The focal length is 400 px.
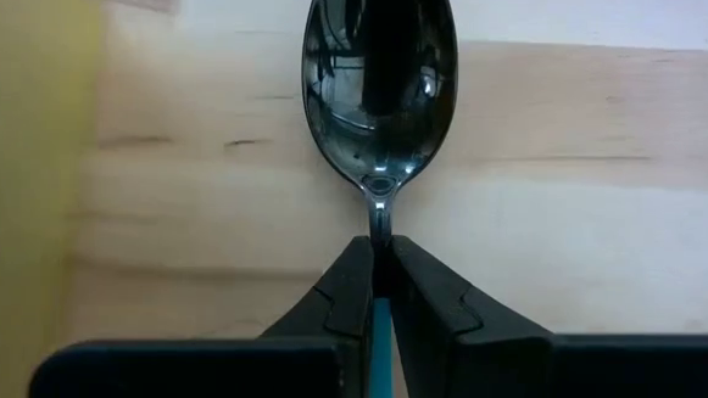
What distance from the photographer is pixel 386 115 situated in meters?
0.103

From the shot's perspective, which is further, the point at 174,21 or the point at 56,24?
the point at 174,21

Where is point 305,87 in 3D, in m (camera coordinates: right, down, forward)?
(-0.013, -0.029, 0.103)

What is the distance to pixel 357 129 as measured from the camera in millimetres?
104

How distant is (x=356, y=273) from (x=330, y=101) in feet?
0.152

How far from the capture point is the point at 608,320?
115 mm

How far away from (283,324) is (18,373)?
8.9cm

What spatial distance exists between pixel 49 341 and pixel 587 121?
0.171 metres

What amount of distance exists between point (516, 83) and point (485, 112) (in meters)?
0.013

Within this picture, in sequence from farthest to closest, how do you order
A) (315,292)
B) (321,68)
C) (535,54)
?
(535,54)
(321,68)
(315,292)

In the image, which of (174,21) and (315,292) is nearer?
(315,292)

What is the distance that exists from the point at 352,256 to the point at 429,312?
0.027m

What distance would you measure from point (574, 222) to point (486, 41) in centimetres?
6.1

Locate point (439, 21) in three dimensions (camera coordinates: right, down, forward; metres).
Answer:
(0.021, -0.045, 0.098)

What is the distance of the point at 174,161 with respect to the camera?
4.80 inches

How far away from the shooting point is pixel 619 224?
0.384ft

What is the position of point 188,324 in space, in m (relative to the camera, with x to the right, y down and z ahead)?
(-0.049, 0.037, 0.117)

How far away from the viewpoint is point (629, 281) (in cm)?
11.5

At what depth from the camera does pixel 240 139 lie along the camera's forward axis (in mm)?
123

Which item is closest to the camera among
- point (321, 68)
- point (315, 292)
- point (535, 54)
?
point (315, 292)

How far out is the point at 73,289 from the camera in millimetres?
118

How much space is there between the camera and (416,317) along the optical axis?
0.078m

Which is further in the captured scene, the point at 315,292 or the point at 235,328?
the point at 235,328
